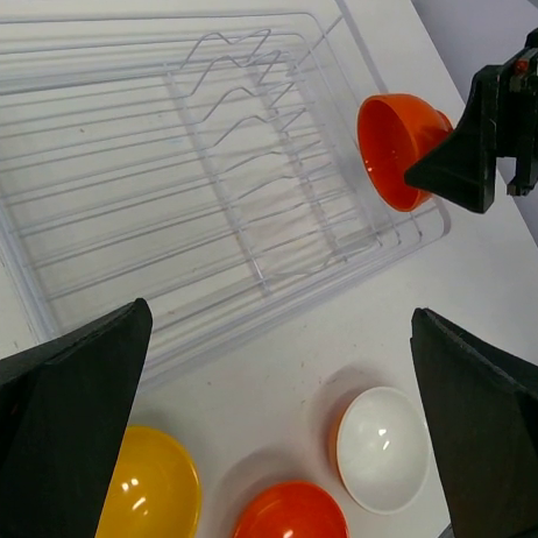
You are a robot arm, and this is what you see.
[request] To group a napkin with the yellow bowl seen at (153, 500), which side of the photo, right or left, should it be placed on?
[reply] left
[request] Is a leftward sweep from the image centre the one that risks meeting the white-inside bowl seen at (383, 445)?
[reply] no
